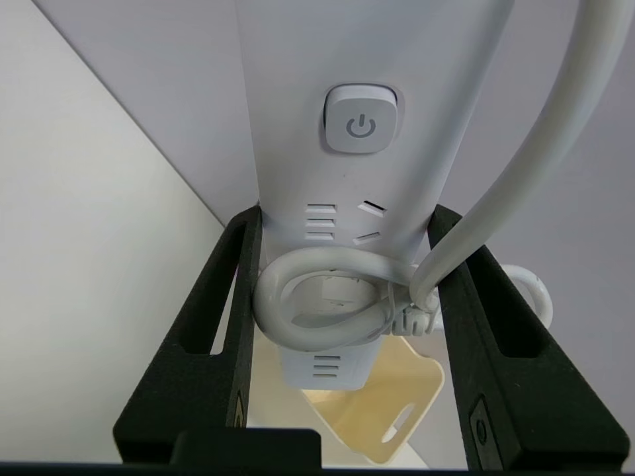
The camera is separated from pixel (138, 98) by 0.451 meters.
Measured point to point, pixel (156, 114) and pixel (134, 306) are 0.202 meters apart.
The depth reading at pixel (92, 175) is 0.422 meters.
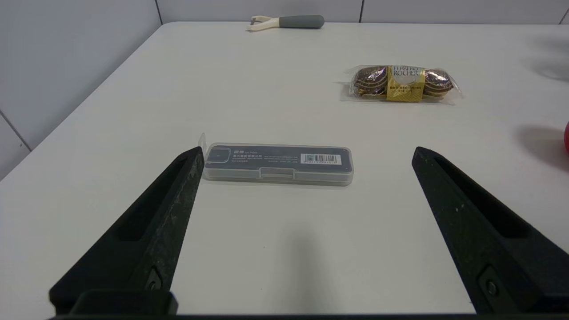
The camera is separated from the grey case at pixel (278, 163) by 0.292 meters.
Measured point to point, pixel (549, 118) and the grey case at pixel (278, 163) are 0.353 meters apart.
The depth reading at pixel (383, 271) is 0.226 meters.
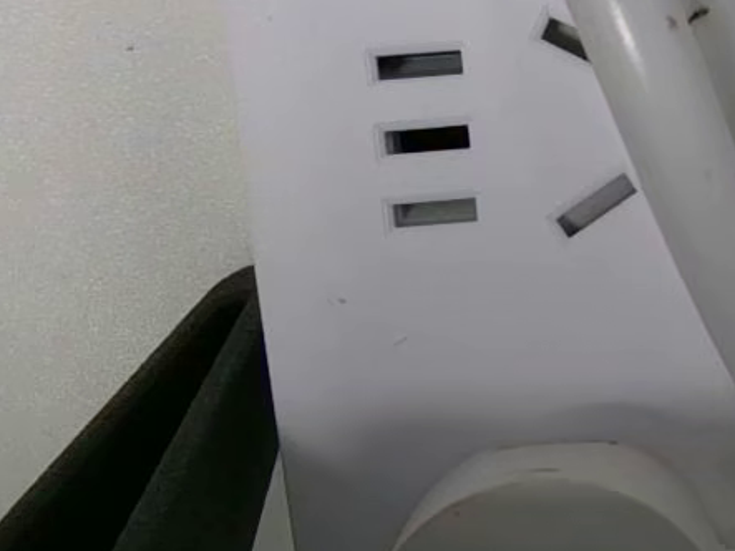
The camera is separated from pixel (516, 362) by 0.103 meters.
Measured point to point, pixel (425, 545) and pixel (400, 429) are 0.019 meters apart.
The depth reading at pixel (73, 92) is 0.139 meters.
